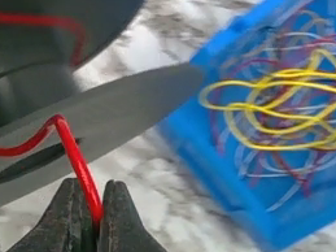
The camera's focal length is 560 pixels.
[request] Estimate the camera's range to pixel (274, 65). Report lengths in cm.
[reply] 50.0 cm.
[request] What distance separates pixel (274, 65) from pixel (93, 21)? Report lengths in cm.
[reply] 24.5 cm.
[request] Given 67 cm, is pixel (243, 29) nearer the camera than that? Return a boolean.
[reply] True
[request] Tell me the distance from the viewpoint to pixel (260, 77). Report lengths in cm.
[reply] 49.4 cm.
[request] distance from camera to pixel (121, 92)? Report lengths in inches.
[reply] 9.8 in.
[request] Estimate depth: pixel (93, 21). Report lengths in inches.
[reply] 11.6 in.
